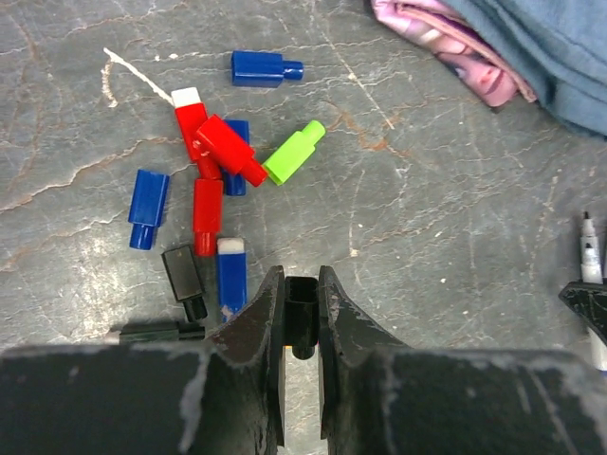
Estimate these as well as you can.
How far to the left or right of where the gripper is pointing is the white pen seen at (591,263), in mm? It comes to 194mm right.
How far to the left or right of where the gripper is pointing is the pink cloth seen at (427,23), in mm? It comes to 65mm right.
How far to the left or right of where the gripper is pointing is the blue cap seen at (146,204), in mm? It comes to 65mm left.
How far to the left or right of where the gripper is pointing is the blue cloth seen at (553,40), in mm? It comes to 130mm right.
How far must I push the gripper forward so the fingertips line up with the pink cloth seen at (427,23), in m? 0.124m more.
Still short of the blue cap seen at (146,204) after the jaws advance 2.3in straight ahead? no
